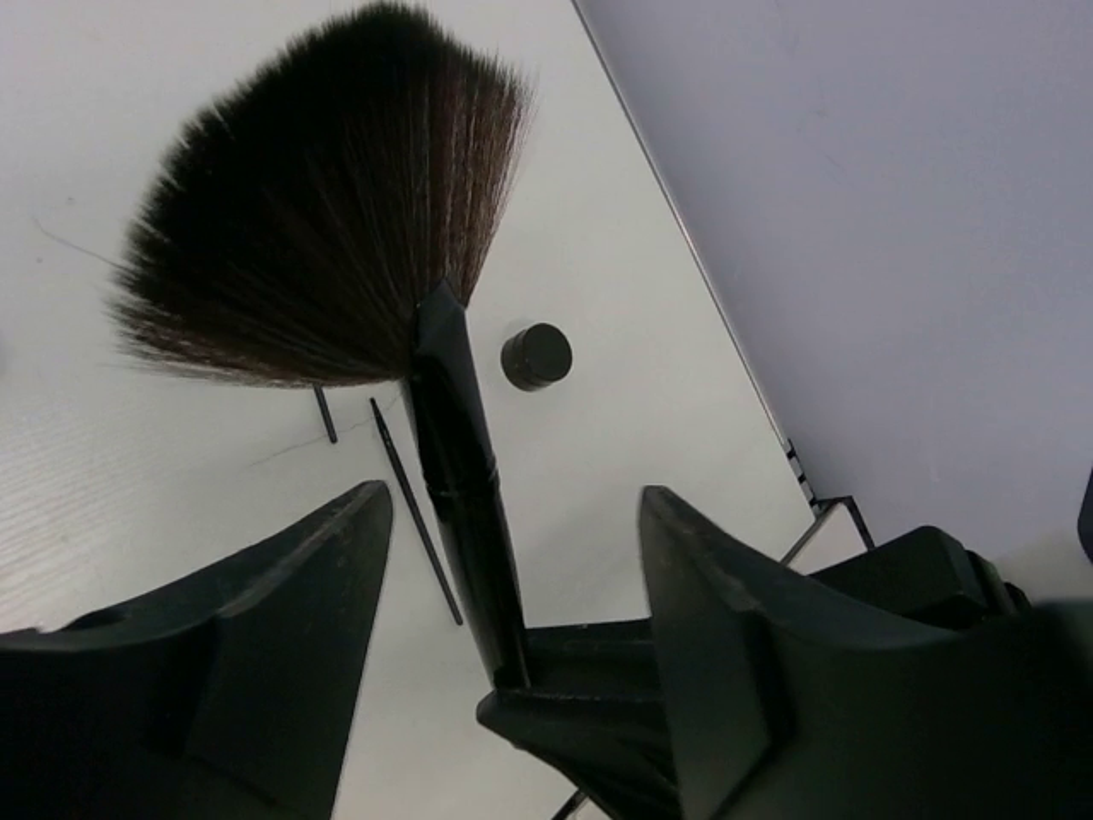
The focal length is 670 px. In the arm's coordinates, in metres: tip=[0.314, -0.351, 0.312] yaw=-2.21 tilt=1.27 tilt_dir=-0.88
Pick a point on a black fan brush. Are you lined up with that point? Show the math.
Black fan brush: pixel (325, 205)
Spot straight below the gripper: (228, 575)
Offset right in the image ≈ -0.061 m (as if seen from straight overhead; perspective puts the point's pixel right of the landing spot)
Offset up in the image ≈ 0.027 m
Image right, in the arm's axes = (cos(yaw), sin(yaw)) = (cos(-2.21), sin(-2.21)) = (-0.597, -0.803)
Image up, in the arm's axes = (-sin(yaw), cos(yaw)) = (0.803, -0.597)
Move = offset right × image right + offset up × image up = -0.061 × (-0.597, -0.803) + 0.027 × (0.803, -0.597) = (0.058, 0.033) m
Target = tip + move = (0.314, -0.351) + (0.058, 0.033) = (0.372, -0.318) m
Distance to move = √(0.058² + 0.033²) = 0.067 m
Lined up (within 0.02 m)? 0.067 ≥ 0.02, so no
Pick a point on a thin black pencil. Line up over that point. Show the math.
Thin black pencil: pixel (415, 513)
Spot straight below the gripper: (228, 575)
Offset right in the image ≈ 0.108 m
Offset up in the image ≈ 0.046 m
Image right, in the arm's axes = (cos(yaw), sin(yaw)) = (cos(-2.21), sin(-2.21)) = (-0.597, -0.803)
Image up, in the arm's axes = (-sin(yaw), cos(yaw)) = (0.803, -0.597)
Move = offset right × image right + offset up × image up = 0.108 × (-0.597, -0.803) + 0.046 × (0.803, -0.597) = (-0.028, -0.114) m
Target = tip + move = (0.314, -0.351) + (-0.028, -0.114) = (0.286, -0.465) m
Distance to move = √((-0.028)² + (-0.114)²) = 0.117 m
Lined up already (within 0.02 m)? 0.117 ≥ 0.02, so no
